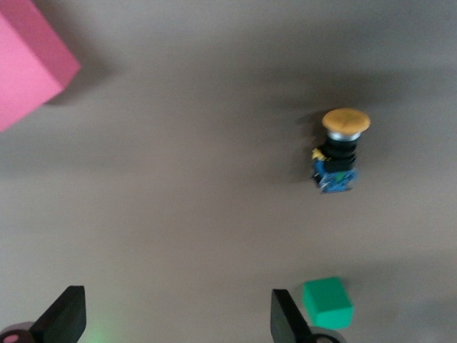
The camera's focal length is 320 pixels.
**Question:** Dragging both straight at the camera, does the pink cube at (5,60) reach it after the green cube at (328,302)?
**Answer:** no

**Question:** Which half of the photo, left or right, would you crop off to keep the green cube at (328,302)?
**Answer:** left

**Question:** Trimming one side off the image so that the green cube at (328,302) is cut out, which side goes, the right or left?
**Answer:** right

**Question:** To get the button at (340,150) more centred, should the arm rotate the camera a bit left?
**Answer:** no

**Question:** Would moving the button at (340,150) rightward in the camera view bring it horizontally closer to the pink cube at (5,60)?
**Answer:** no

